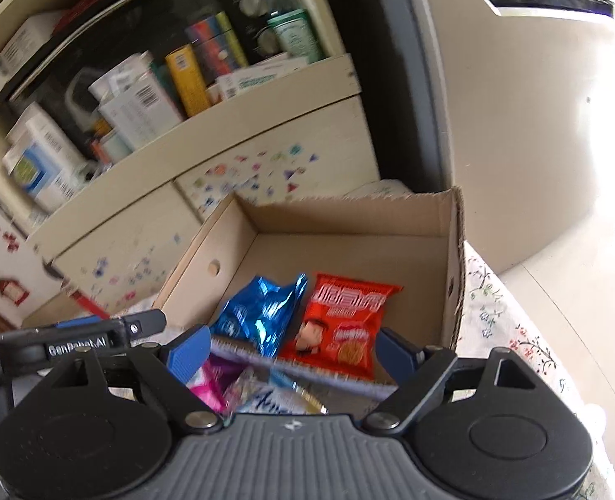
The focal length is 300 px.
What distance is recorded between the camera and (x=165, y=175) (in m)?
0.361

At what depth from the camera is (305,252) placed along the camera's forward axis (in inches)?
15.44

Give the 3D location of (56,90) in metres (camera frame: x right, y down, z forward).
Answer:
(-0.376, -0.249, 0.302)

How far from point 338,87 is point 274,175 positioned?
0.145 meters

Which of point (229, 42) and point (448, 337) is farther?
point (229, 42)

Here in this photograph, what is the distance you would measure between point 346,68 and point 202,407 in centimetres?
38.9

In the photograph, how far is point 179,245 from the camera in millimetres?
432

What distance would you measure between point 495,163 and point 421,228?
171mm

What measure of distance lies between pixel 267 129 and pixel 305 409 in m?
0.316

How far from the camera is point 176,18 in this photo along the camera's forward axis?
30.1cm

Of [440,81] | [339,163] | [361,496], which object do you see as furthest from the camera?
[339,163]

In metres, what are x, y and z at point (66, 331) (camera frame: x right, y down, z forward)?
(-0.132, 0.044, 0.127)

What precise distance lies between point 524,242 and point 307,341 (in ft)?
1.695

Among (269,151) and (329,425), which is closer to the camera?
(329,425)

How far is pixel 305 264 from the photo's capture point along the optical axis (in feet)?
1.239

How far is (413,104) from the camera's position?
0.394 meters

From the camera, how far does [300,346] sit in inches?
10.43

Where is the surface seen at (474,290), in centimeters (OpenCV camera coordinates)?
(17.2, 4.0, 28.3)

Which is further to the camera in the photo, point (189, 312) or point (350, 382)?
point (189, 312)

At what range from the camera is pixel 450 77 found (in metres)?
0.271

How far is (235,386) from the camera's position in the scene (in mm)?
267

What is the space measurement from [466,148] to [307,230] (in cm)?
23.7

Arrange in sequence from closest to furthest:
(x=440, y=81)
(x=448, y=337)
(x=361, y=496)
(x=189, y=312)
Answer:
(x=361, y=496)
(x=448, y=337)
(x=440, y=81)
(x=189, y=312)
